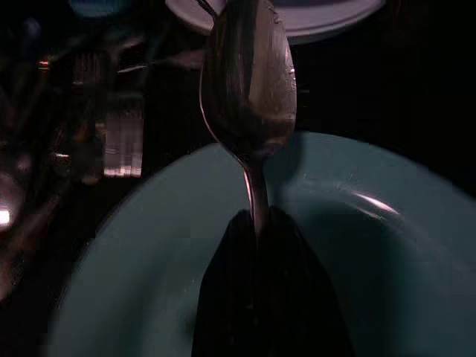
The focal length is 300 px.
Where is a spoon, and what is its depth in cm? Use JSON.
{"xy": [266, 119], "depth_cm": 11.1}
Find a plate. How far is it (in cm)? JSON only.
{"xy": [389, 228], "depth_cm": 14.6}
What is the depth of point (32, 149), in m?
0.198
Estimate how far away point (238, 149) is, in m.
0.110
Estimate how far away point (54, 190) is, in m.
0.185
